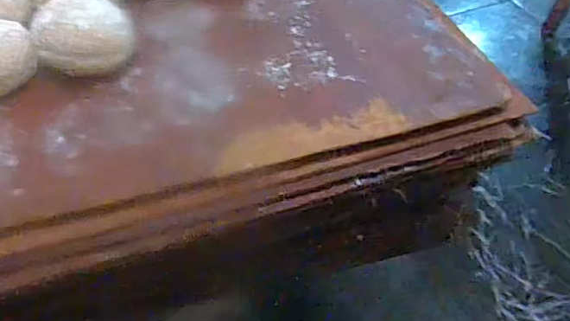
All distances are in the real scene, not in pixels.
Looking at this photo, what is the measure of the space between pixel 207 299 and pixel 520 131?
0.28m

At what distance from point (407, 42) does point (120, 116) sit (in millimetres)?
264

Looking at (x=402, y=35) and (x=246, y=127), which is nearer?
(x=246, y=127)

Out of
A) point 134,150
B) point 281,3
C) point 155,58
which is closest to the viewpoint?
point 134,150

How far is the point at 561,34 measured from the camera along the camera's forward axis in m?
1.34

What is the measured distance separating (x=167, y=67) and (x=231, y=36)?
6.7 centimetres

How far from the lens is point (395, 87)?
43.3 cm

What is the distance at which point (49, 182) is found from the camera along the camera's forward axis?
1.191 ft

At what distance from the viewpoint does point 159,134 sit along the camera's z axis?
1.307 ft

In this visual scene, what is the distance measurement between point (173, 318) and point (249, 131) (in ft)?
0.49

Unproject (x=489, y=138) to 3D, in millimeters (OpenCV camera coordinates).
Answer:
(166, -18, 421)

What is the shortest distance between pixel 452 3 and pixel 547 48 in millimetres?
399

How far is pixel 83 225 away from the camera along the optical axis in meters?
0.36

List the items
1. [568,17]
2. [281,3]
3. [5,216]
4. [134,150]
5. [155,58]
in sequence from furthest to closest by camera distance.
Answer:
[568,17] → [281,3] → [155,58] → [134,150] → [5,216]

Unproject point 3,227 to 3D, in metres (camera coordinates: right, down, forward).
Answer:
(-0.186, 0.044, 0.340)

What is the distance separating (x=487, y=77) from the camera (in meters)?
0.44

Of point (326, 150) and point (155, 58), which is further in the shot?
point (155, 58)

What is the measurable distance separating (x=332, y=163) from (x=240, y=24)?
0.18 meters

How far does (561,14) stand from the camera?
4.418 feet

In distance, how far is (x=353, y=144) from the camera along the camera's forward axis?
39.2 centimetres

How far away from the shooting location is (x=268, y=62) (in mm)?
446

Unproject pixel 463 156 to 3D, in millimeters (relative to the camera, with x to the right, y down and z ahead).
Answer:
(143, -4, 415)
